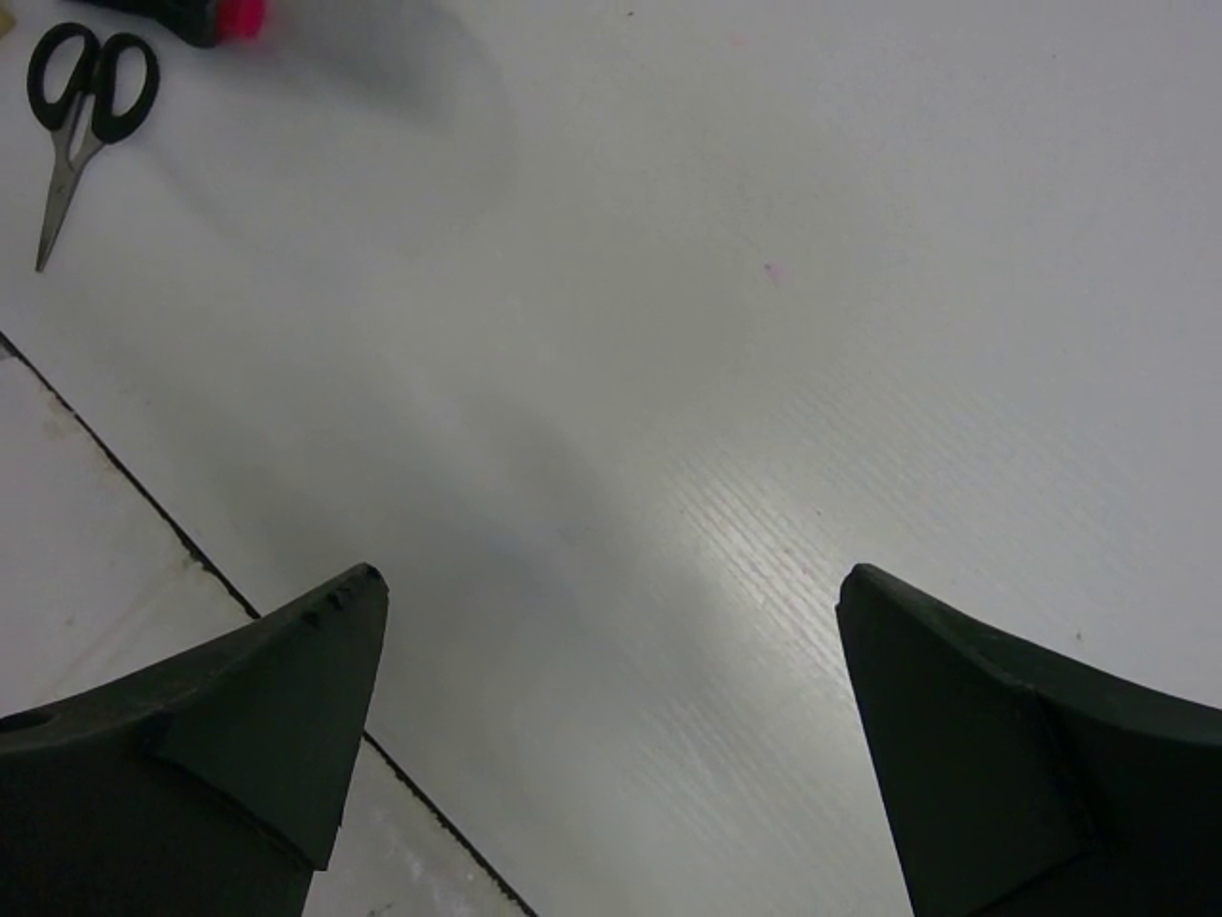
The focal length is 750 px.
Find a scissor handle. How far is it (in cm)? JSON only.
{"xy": [111, 125], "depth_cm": 34.1}
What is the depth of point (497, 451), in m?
0.322
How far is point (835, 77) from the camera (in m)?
0.336
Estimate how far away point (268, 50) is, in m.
0.345
